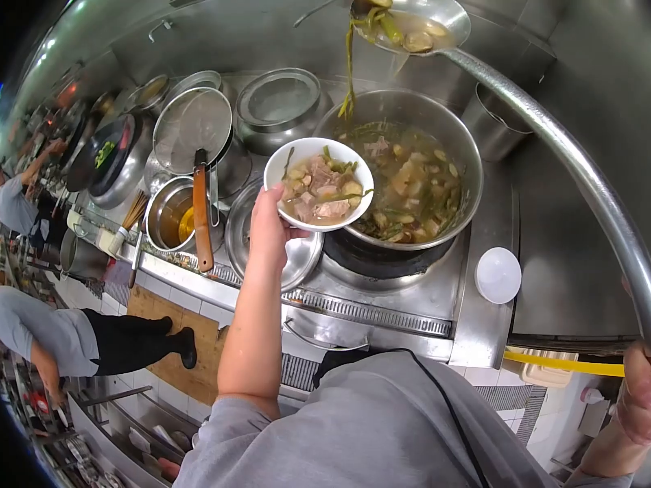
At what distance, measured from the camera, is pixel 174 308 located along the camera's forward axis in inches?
60.65

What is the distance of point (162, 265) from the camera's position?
788 millimetres

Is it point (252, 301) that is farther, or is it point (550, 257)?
point (550, 257)

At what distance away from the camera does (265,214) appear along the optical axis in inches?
13.04

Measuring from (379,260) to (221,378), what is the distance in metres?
0.50

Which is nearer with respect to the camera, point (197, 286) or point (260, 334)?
point (260, 334)

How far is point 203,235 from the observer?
55.8 cm

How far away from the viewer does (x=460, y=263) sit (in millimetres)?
760

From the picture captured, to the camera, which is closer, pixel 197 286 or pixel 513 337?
pixel 513 337

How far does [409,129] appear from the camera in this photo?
583mm

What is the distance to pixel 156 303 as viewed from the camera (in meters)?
1.54

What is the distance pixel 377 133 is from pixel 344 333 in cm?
55.3

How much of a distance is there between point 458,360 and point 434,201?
511mm

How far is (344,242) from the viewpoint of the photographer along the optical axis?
0.70m

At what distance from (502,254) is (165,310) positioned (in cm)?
202.0

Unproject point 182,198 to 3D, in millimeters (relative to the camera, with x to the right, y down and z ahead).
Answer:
(-491, -151, 744)

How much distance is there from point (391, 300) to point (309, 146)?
55.6cm

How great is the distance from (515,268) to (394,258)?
42.6 centimetres

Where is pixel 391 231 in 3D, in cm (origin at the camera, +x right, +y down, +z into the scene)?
(13.9, -2.7, 52.0)

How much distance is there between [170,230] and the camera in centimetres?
74.6

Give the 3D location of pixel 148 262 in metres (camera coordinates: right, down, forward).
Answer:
(-0.696, 0.073, 0.798)
